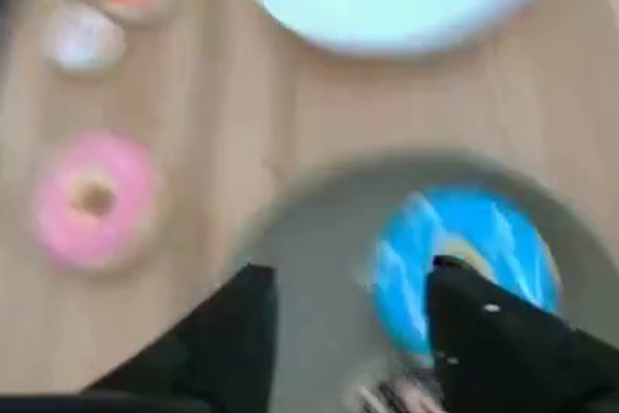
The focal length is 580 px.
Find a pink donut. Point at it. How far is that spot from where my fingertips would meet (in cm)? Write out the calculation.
Where the fingertips would meet: at (351, 278), depth: about 10.9 cm
Pink donut: at (101, 185), depth: about 32.5 cm
Ahead = object depth - fingertip depth = 32.5 - 10.9 = 21.6 cm
Right of the fingertips: about -12.0 cm
Down from the fingertips: about -1.6 cm
Straight-line distance = sqrt(ahead^2 + right^2 + down^2) = sqrt(21.6^2 + (-12.0)^2 + (-1.6)^2) = 24.8 cm
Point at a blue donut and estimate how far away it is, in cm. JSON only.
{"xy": [460, 222], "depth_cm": 25.9}
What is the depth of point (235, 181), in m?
0.33
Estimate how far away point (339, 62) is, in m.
0.35
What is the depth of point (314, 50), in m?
0.35
